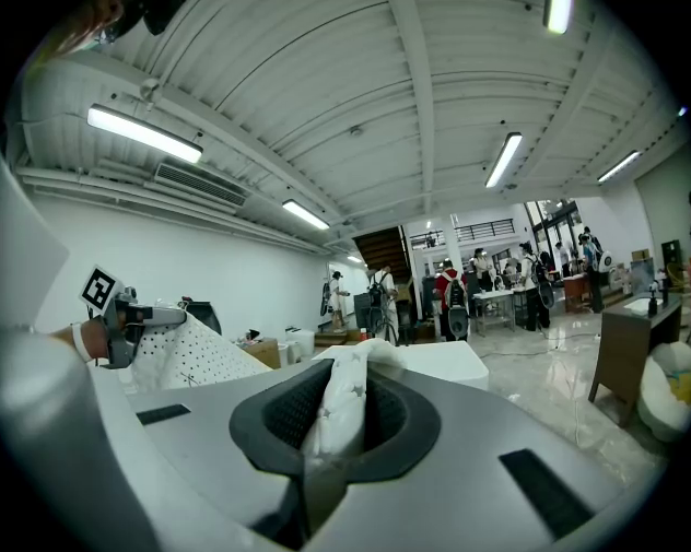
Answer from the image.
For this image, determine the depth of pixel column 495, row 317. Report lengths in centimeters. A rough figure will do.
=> 274 centimeters
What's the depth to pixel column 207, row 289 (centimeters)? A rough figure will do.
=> 208 centimeters
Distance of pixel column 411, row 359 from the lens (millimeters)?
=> 1308 millimeters
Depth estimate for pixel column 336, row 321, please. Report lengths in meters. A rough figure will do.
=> 4.14 meters
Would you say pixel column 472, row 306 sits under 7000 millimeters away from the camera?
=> yes
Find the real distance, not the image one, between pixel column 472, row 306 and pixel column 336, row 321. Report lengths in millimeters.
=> 3224 millimeters
